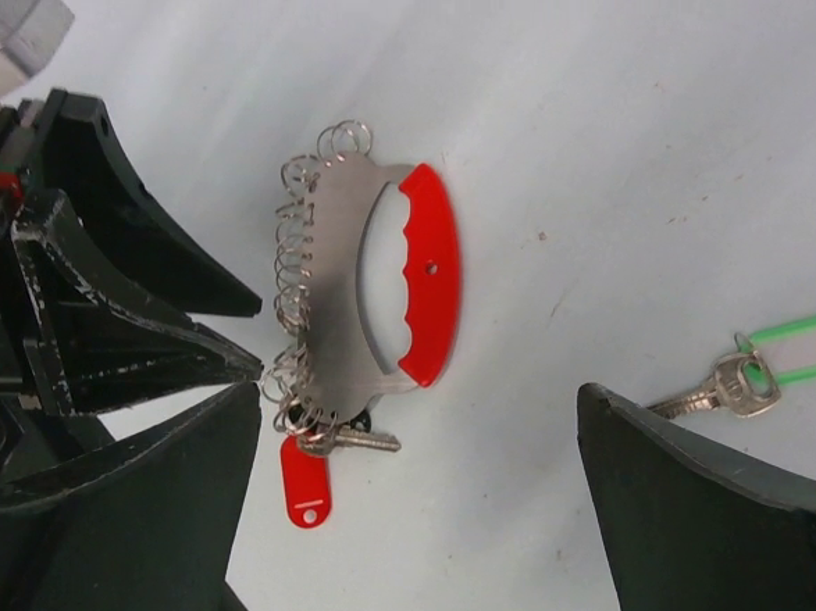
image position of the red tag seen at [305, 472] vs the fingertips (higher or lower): lower
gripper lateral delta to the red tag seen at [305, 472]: left: 6 centimetres
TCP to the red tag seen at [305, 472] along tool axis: 4 centimetres
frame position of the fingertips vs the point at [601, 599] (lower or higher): higher
